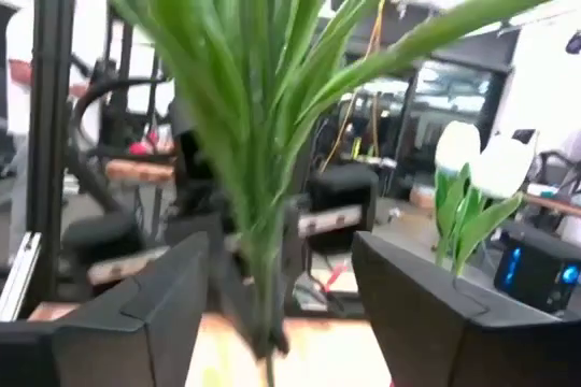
- finger-to-leafy stalk seen at column 260, row 237 gap (millimeters): 22
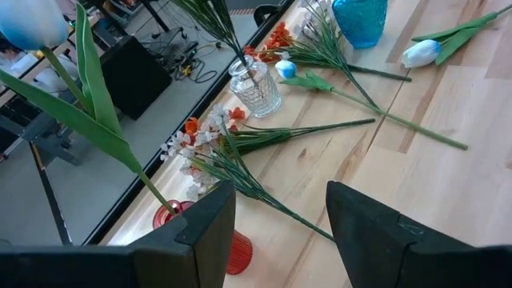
- finger-to-white tulip seen at column 33, row 23 gap (millimeters): 161
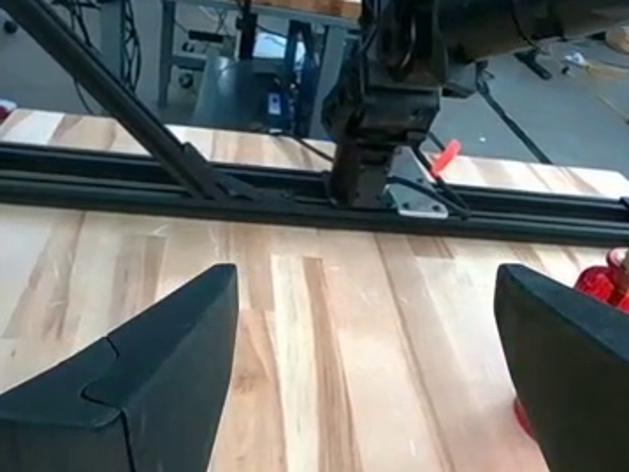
- finger-to-red vase seen at column 624, row 286 gap (millimeters): 260
